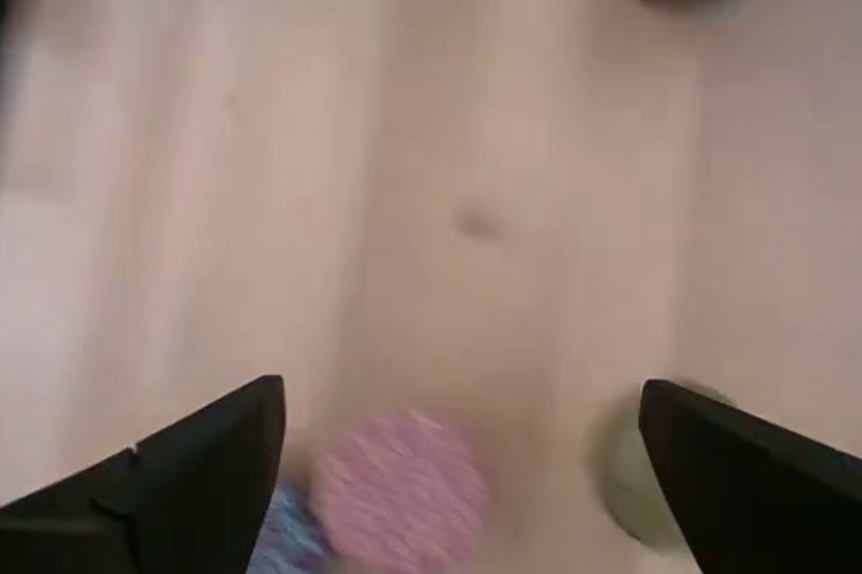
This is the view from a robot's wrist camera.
the pink patterned disc, width
Options: 6.0 cm | 8.8 cm | 4.1 cm
6.0 cm

What depth would a depth sensor at the camera report for the pink patterned disc?
Options: 19.7 cm | 9.2 cm
19.7 cm

